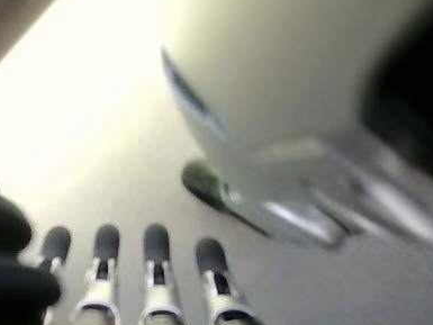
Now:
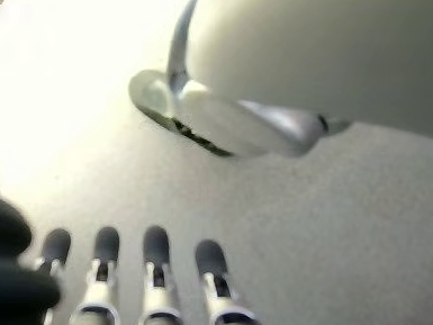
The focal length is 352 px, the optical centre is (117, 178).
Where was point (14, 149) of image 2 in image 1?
[14, 186]
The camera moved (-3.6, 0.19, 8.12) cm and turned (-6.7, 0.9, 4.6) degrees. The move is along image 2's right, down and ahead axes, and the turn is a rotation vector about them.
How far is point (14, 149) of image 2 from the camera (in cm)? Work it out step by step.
In image 1: (14, 186)
Lens distortion: small
Corrected for the turn = (14, 186) rotated by (6.7, -0.9, -4.6) degrees = (7, 153)
Parallax in x = 7 - 14 = -7 px, too small to triangulate
Depth by eye: about 55.7 cm
